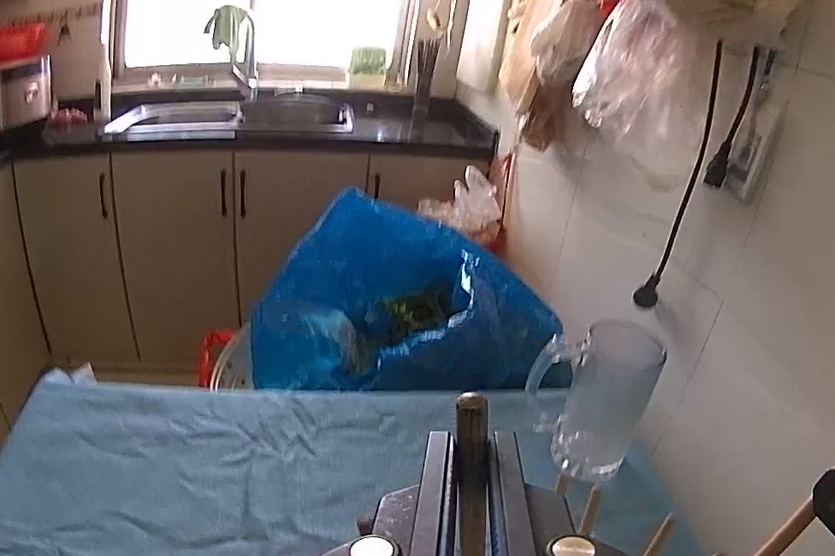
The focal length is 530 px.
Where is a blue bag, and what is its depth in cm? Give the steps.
Location: (322, 331)
Edge pixels: (270, 288), (531, 290)
Span in pixels = √((531 − 270)² + (290 − 288)²) = 261 px
True span ≈ 39.4 cm
Depth = focal length × true span / span in pixels = 530 × 39.4 / 261 = 80.0 cm
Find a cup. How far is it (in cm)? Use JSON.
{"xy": [617, 362], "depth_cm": 45.3}
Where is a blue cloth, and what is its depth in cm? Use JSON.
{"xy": [123, 493], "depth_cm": 38.0}
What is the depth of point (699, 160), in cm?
60.1
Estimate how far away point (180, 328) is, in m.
1.444
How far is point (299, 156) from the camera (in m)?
1.291
